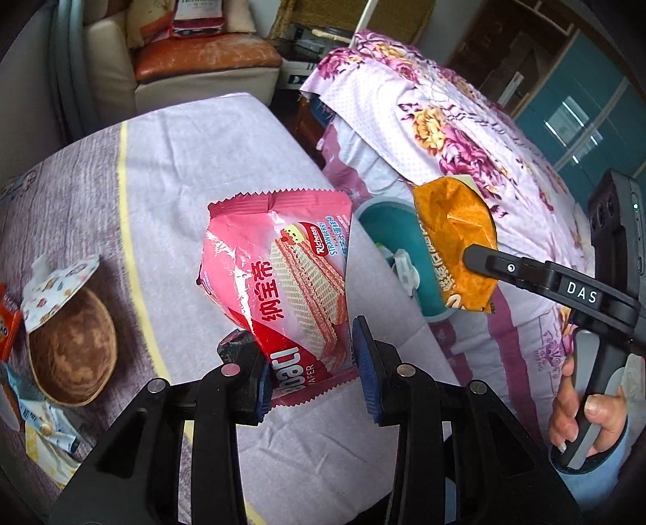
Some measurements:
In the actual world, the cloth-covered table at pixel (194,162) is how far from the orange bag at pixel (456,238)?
Roughly 0.299 meters.
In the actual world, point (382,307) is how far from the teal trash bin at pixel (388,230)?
Roughly 0.284 meters.
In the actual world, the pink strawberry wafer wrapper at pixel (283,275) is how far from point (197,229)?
Roughly 0.182 meters.
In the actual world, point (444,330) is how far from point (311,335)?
Roughly 0.602 meters.
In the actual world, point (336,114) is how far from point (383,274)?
Roughly 0.581 meters.
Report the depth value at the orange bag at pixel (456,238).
Roughly 0.152 meters.
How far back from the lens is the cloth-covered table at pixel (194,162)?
Roughly 0.270 meters.
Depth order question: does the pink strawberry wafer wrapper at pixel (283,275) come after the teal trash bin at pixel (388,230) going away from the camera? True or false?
False.
